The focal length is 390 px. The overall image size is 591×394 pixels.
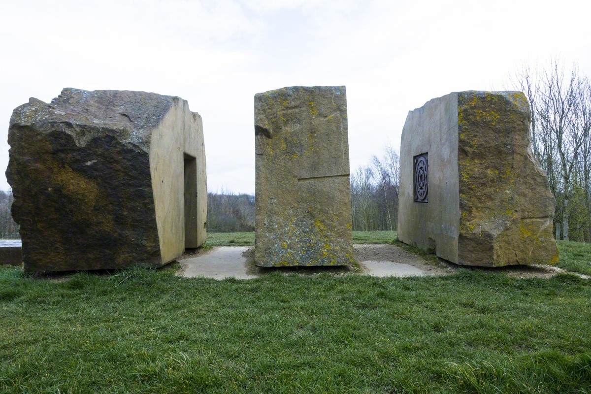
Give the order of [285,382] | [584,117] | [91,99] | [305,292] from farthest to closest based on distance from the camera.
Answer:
[584,117]
[91,99]
[305,292]
[285,382]

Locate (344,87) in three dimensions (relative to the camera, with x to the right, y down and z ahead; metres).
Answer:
(0.65, -1.44, 5.17)

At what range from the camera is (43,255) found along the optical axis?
4523 millimetres

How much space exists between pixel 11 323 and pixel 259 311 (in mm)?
1987

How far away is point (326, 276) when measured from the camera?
4715 millimetres

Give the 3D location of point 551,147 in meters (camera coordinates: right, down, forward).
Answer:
(9.61, -1.84, 14.69)

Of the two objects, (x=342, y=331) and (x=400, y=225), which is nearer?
(x=342, y=331)

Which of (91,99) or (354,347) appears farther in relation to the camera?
(91,99)

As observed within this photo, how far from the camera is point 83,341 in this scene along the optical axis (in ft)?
8.86

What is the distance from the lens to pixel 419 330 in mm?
2945

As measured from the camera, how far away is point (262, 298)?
12.7ft

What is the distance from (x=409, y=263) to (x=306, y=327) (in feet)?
10.5

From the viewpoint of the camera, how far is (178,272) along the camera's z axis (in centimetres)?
503

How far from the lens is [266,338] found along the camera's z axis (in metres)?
2.80

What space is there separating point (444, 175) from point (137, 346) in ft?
14.7

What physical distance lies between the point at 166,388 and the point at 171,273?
2.83 meters

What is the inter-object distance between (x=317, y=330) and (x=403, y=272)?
2.54m

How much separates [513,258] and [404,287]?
1.73 m

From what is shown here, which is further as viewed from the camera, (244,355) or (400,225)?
(400,225)

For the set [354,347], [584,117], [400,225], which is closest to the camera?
[354,347]

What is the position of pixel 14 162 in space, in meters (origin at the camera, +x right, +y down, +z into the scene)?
(-3.09, -0.38, 4.30)

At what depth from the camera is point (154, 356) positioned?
2453mm

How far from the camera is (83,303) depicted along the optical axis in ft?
12.1
